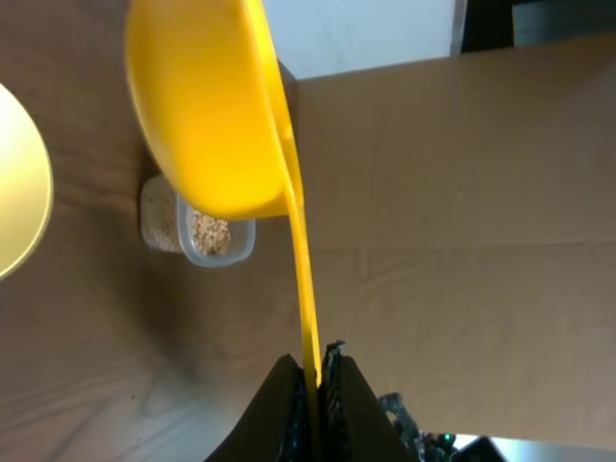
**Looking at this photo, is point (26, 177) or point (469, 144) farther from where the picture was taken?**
Point (469, 144).

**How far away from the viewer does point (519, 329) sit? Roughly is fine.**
About 79 cm.

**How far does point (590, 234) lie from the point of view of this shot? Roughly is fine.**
About 75 cm.

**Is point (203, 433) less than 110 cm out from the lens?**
Yes.

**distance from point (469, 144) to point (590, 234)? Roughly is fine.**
About 28 cm.

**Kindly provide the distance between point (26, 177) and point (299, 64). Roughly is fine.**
About 76 cm.

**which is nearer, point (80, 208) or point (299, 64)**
Point (80, 208).

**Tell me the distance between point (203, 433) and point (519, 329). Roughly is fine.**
About 60 cm.

